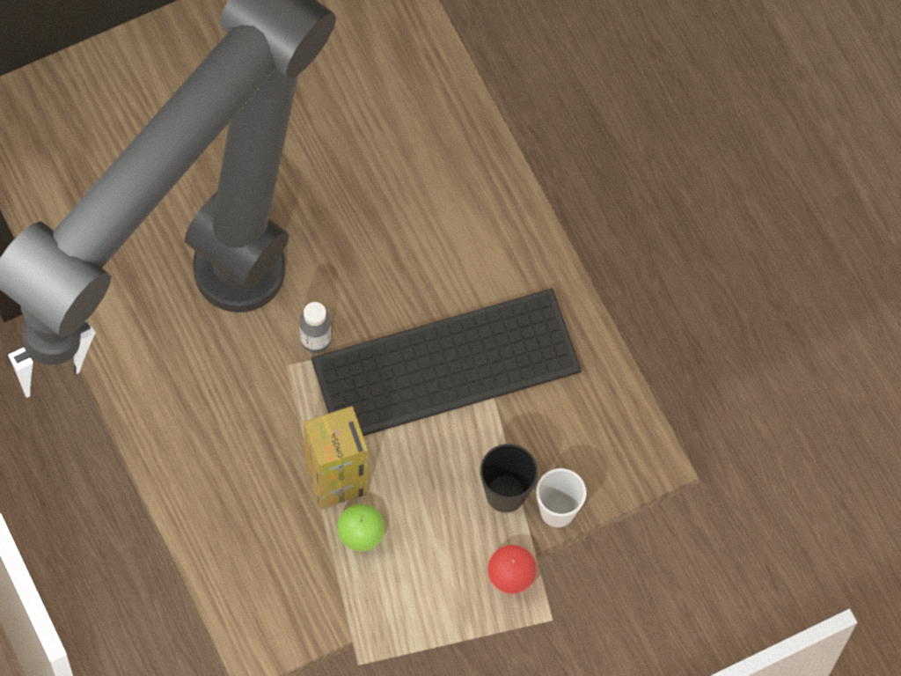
Operator: Between the surface at 81,565 and the box near 336,457, which is nearer the lens?
Robot: the box near 336,457
Operator: Guess how far the surface at 535,297 is from the lens. Answer in feet.
Robot: 15.5 ft
Operator: the keyboard near 449,363 further from lens than the surface at 564,83
Write 1 for yes and 0 for no.
Robot: 0
Operator: Relative to the camera, is the surface at 61,323 nearer than the surface at 459,341? Write 1 for yes and 0 for no.
Robot: 1
Operator: For this image, determine the depth of the cup near 560,496. Answer in feet.
Robot: 15.3 ft
Operator: Find the distance between the surface at 62,349 and the camera. Answer in feet.
Robot: 13.8 ft
